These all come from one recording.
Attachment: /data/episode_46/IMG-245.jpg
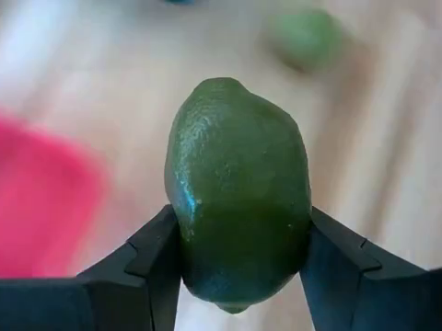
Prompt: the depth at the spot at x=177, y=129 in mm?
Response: 93 mm

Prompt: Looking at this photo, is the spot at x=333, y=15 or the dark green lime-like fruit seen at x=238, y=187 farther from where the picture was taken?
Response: the spot at x=333, y=15

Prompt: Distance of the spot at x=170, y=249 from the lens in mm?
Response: 81 mm

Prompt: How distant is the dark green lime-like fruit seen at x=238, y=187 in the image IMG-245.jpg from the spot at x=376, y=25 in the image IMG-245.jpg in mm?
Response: 294 mm

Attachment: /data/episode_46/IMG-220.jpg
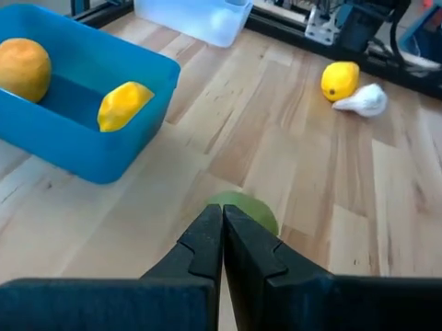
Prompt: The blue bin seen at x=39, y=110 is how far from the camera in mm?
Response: 194 mm

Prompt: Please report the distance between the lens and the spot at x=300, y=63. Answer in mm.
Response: 503 mm

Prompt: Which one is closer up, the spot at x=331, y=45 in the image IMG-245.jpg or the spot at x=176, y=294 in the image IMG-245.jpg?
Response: the spot at x=176, y=294 in the image IMG-245.jpg

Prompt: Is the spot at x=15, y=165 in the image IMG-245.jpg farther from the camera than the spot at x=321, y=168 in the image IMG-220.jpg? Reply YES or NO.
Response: NO

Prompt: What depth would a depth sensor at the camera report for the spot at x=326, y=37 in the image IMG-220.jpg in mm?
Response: 552 mm

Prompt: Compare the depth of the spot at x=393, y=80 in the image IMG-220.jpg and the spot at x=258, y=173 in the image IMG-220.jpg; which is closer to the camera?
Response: the spot at x=258, y=173 in the image IMG-220.jpg

